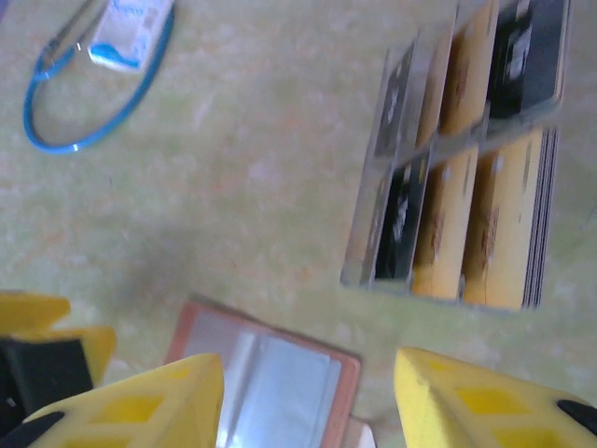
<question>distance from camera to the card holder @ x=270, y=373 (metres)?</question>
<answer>Estimated at 0.290 m.</answer>
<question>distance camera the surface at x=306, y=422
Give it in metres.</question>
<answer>It's about 0.274 m away.</answer>
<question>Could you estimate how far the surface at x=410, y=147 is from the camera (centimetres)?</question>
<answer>Maybe 25.5 cm.</answer>
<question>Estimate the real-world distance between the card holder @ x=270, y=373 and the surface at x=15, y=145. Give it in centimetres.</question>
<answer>It comes to 43.1 cm.</answer>
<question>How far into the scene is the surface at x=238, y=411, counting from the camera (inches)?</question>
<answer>It's 11.5 in away.</answer>
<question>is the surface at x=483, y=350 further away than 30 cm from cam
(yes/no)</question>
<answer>No.</answer>
